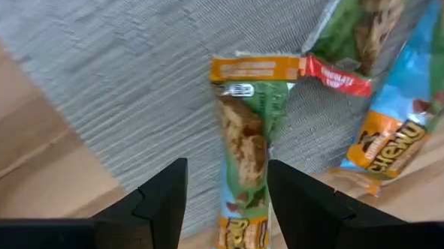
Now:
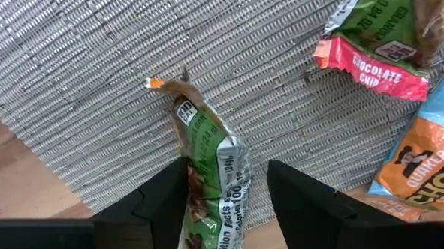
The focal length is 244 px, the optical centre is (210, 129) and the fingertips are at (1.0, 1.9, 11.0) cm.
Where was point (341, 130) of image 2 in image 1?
[318, 121]
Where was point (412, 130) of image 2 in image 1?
[367, 120]
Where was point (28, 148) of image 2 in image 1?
[83, 140]
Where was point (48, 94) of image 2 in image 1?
[105, 98]
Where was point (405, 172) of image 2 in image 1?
[363, 149]
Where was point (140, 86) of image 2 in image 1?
[173, 91]
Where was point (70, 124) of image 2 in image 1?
[118, 120]
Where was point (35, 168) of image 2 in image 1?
[86, 157]
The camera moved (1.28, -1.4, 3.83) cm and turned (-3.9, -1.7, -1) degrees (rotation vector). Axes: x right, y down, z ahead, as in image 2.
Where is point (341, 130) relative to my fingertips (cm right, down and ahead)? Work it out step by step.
Same point in image 1: (318, 121)
Lens distortion: small
Without the rotation = (318, 121) rotated by (3.9, 1.7, 1) degrees = (328, 106)
Shift in y = 106 − 130 = -24 px
Pixels from centre = 106 − 129 = -23 px
Depth = (focal length × move down − pixels from centre × move ahead) ÷ shift = (244 × (-1.4) − (-23) × 3.83) ÷ (-24) = (-341.6 − (-88.09)) ÷ (-24) = -253.51 ÷ (-24) = 10.6 cm
Right of the camera = (x − centre x) × depth ÷ focal length = (341 − 210) × 10.6 ÷ 244 = 5.7 cm
Down from the camera = (y − centre y) × depth ÷ focal length = (130 − 129) × 10.6 ÷ 244 = 0.0 cm
Offset = (right, down, depth) − fingertips = (5.7, 0.0, 10.6) − (1.0, 1.9, 11.0) = (4.7, -1.9, -0.4) cm
If I closed now, would that point be between the fingertips? no
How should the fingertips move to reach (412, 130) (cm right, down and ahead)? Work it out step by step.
Same point in image 1: (367, 120)
Lens distortion: small
Without the rotation = (367, 120) rotated by (3.9, 1.7, 1) degrees = (378, 106)
Shift in x = 378 − 412 = -34 px
Pixels from centre = 378 − 210 = 168 px
Depth = (focal length × move right − pixels from centre × move ahead) ÷ shift = (244 × 1.28 − 168 × 3.83) ÷ (-34) = (312.32 − 643.44) ÷ (-34) = -331.12 ÷ (-34) = 9.7 cm
Right of the camera = (x − centre x) × depth ÷ focal length = (412 − 210) × 9.7 ÷ 244 = 8.0 cm
Down from the camera = (y − centre y) × depth ÷ focal length = (130 − 129) × 9.7 ÷ 244 = 0.0 cm
Offset = (right, down, depth) − fingertips = (8.0, 0.0, 9.7) − (1.0, 1.9, 11.0) = (7.0, -1.9, -1.3) cm
If I closed now, would that point be between the fingertips? no
